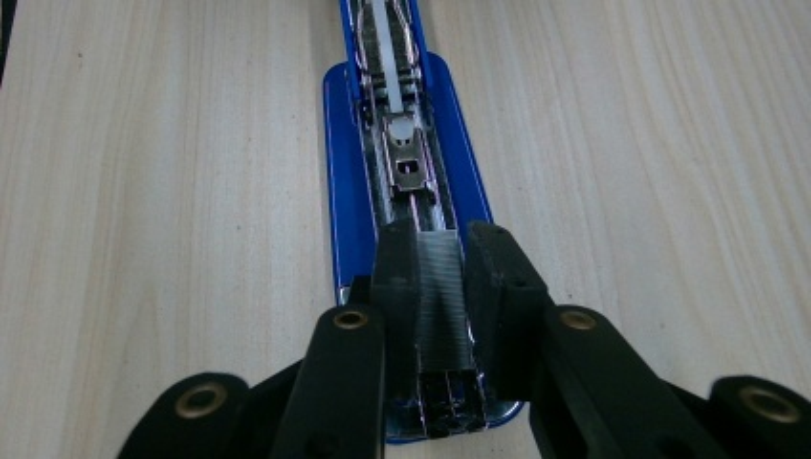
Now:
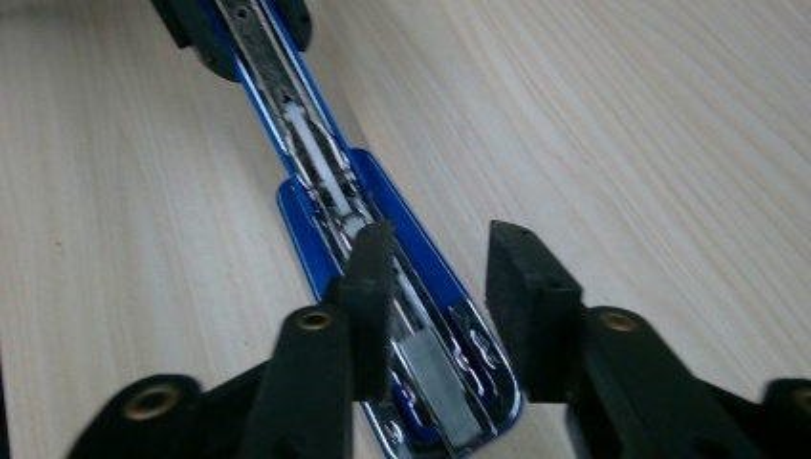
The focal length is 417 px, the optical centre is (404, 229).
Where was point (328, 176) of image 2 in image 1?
[389, 70]
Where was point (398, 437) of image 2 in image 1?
hidden
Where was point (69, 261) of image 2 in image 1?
[85, 77]
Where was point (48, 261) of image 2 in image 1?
[64, 69]
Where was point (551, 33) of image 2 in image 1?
out of view
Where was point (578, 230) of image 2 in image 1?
[657, 235]
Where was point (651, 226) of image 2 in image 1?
[748, 261]
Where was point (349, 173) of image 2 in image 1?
[415, 70]
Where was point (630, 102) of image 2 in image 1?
[779, 108]
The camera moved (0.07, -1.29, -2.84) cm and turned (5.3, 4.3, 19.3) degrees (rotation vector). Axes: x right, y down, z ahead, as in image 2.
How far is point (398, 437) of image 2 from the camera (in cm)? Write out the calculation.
In image 1: hidden, so can't triangulate
Estimated depth: about 14.5 cm
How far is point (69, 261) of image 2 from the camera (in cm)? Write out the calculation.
In image 1: (85, 77)
Lens distortion: small
With the camera's turn undone = (85, 77) rotated by (-5.3, -4.3, -19.3) degrees = (11, 233)
Shift in x = 11 - 69 = -58 px
Pixels from centre = 11 - 404 = -393 px
Depth = (focal length * move right - pixels from centre * move ahead) / shift = (417 * 0.07 - (-393) * (-2.84)) / (-58) = (29.19 - 1116.12) / (-58) = -1086.93 / (-58) = 18.7 cm
